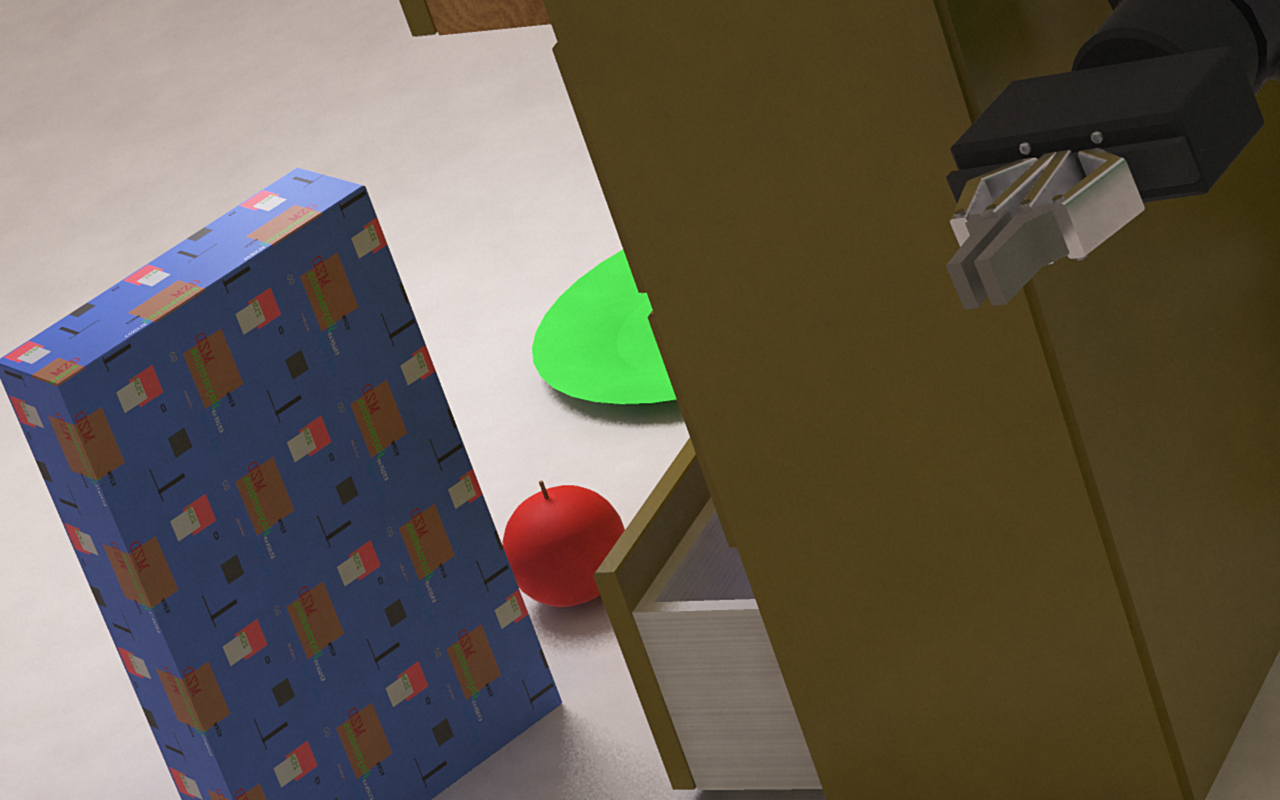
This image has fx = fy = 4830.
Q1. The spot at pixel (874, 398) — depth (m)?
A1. 2.10

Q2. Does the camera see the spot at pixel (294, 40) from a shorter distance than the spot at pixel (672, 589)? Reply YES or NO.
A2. NO.

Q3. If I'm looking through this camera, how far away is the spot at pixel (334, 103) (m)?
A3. 3.16

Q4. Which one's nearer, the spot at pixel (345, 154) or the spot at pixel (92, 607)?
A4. spot at pixel (92, 607)

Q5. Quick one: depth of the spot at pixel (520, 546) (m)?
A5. 2.47

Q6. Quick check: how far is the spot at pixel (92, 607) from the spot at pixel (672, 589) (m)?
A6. 0.51

